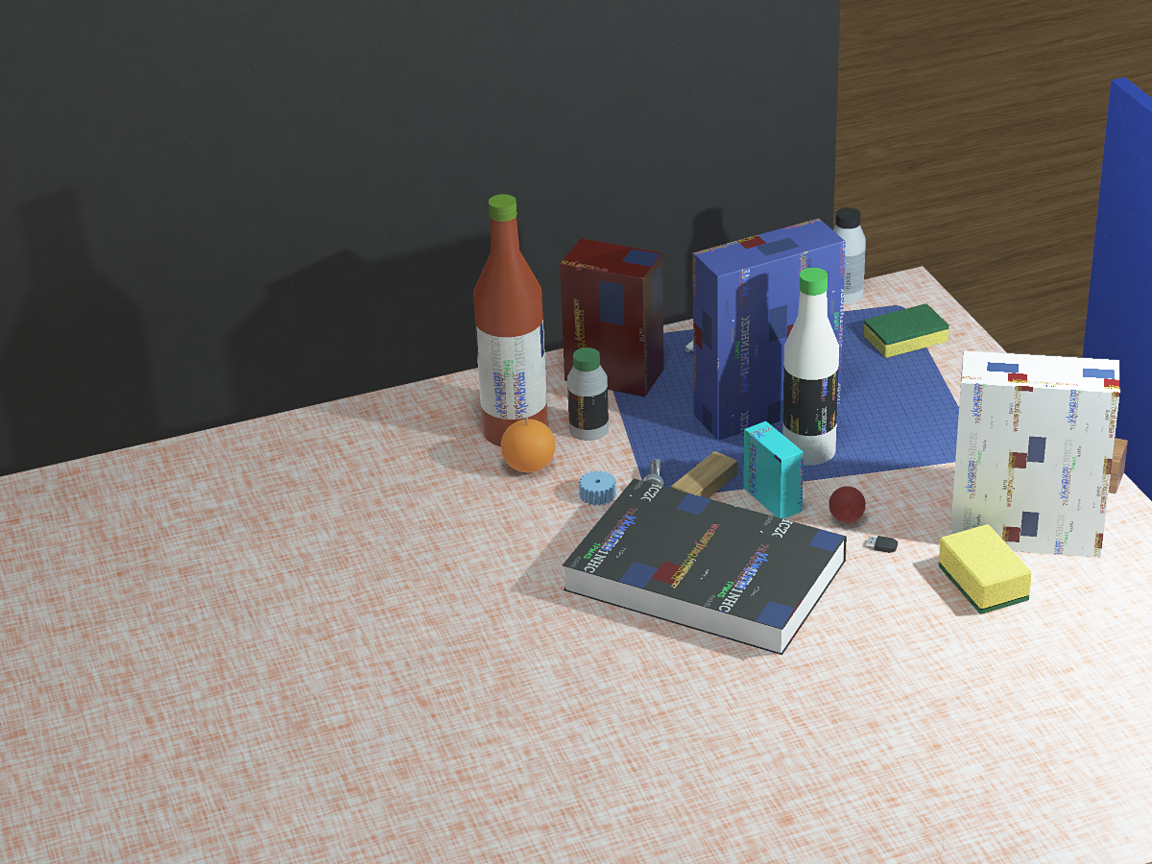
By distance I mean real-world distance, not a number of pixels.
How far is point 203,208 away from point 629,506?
0.729 metres

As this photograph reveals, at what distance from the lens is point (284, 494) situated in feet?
8.854

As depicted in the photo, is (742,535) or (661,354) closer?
(742,535)

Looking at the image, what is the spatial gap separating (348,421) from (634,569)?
470mm

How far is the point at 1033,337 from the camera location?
4.423 metres

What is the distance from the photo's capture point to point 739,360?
2.708 meters

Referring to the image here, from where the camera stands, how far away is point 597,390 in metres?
2.730

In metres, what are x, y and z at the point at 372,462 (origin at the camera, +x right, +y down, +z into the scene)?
(-0.231, 0.034, 2.745)

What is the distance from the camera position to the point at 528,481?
8.873 feet

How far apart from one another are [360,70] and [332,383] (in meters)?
0.446

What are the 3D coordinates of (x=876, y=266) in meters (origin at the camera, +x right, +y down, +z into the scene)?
(0.579, -0.318, 4.647)

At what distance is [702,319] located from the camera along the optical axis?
8.866 ft

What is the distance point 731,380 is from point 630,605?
0.338 metres

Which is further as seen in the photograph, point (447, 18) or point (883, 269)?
point (883, 269)

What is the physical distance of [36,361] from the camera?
3.007 meters

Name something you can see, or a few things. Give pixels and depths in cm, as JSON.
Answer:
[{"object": "book", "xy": [706, 564], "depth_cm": 251.4}, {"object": "gear", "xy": [597, 488], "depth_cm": 265.8}]

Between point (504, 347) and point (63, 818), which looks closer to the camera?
point (63, 818)

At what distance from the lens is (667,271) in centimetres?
327.5
